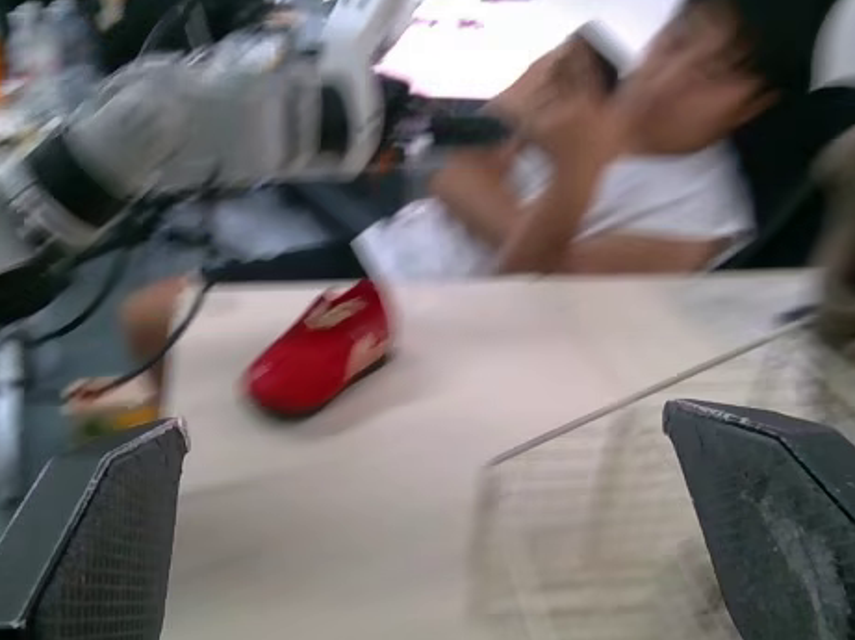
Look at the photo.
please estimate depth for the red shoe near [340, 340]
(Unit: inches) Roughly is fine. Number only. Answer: 23
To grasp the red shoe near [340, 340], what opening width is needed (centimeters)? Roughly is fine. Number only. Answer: 7
